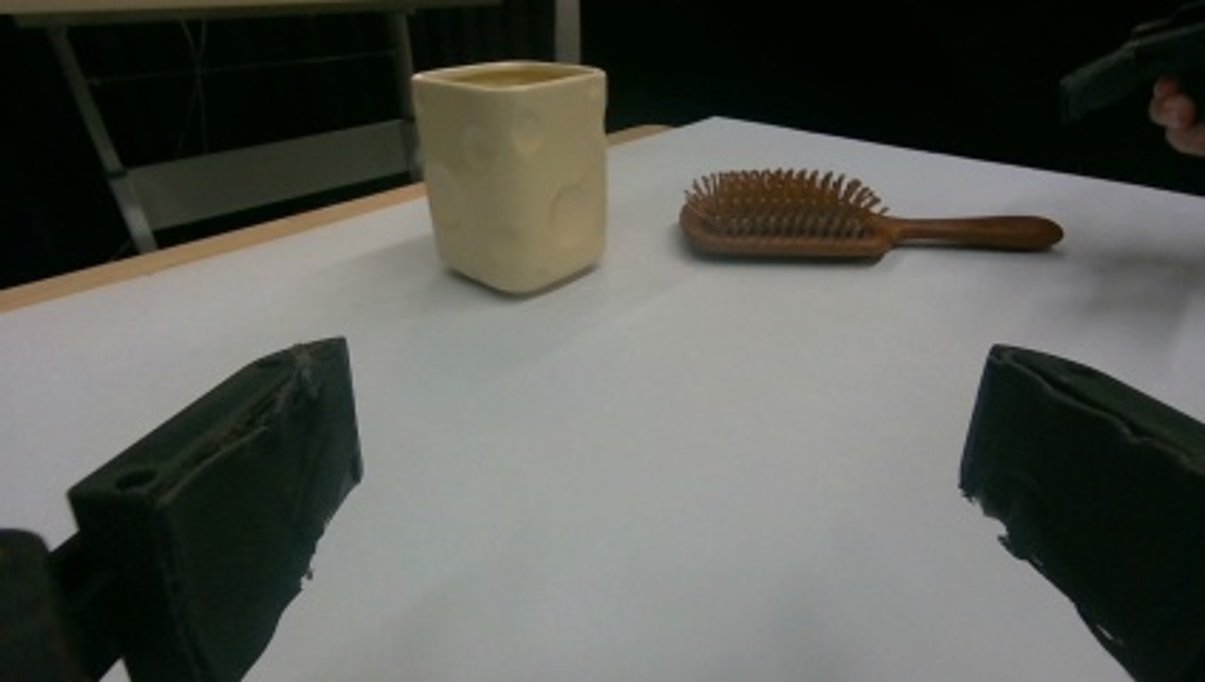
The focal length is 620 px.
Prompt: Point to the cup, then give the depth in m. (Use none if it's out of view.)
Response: (512,171), 0.299 metres

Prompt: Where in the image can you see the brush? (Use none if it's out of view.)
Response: (839,220)

